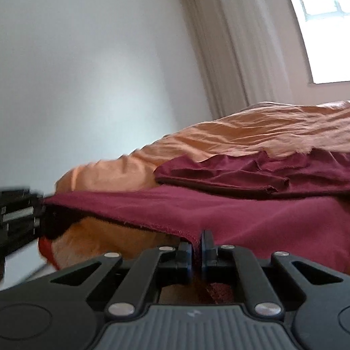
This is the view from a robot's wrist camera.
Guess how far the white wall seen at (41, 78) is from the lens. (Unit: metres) 1.64 meters
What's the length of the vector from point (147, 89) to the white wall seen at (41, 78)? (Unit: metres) 1.14 meters
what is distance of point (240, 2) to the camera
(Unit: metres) 2.45 meters
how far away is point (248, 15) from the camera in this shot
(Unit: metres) 2.49 meters
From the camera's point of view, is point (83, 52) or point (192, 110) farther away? point (192, 110)
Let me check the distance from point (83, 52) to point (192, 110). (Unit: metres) 1.54 meters
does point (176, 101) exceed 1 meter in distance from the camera yes
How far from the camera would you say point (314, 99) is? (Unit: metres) 2.50 meters
